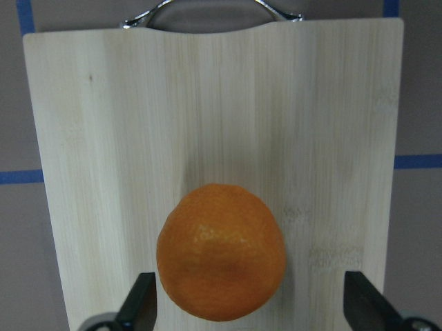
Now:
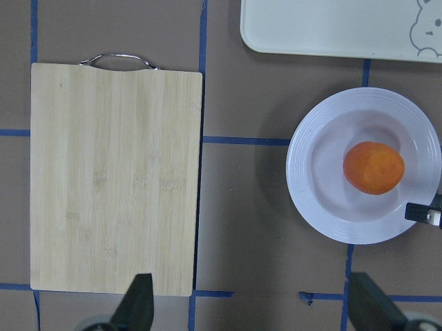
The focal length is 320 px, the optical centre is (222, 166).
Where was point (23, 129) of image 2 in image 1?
[32, 169]
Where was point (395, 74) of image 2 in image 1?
out of view
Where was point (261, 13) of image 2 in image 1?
out of view
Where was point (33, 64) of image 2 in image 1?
[26, 36]
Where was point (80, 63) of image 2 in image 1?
[125, 25]
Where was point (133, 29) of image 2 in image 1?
out of view
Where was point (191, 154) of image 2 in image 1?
[376, 199]
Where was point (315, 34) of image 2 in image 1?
out of view
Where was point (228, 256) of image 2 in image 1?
out of view
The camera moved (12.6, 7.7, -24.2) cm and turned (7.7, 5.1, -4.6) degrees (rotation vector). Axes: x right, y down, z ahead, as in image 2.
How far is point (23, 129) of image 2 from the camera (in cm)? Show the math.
Same point in image 1: (32, 169)
Lens distortion: small
Without the rotation = (32, 169) rotated by (-7.7, -5.1, 4.6) degrees = (-12, 196)
Parallax in y = 196 - 129 = 67 px
Pixels from centre = 196 - 166 = 30 px
Depth = (focal length * move down - pixels from centre * move ahead) / parallax = (320 * 7.7 - 30 * (-24.2)) / 67 = (2464 - (-726)) / 67 = 3190 / 67 = 47.6 cm
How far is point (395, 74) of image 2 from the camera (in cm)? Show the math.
Same point in image 1: out of view, so can't triangulate
Estimated depth ≈ 47.0 cm
